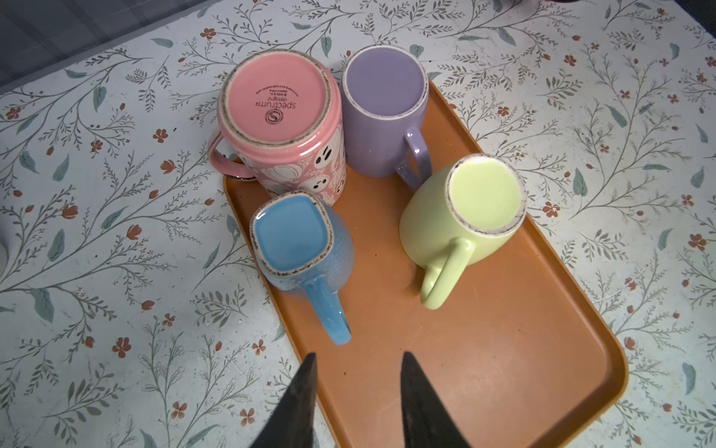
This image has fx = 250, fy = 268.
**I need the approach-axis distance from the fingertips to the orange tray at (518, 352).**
It's 10.3 cm.

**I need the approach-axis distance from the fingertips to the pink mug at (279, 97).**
It's 13.4 cm.

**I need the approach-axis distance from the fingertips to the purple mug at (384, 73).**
It's 18.6 cm.

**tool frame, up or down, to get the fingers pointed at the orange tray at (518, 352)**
Move the gripper down.

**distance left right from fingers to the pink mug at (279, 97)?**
5.3 cm to the left.

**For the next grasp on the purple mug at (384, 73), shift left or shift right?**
Should be right.

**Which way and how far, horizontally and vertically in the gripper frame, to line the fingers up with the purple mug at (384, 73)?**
It's 2.5 cm to the right and 9.9 cm up in the gripper's frame.

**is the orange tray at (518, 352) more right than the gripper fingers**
yes

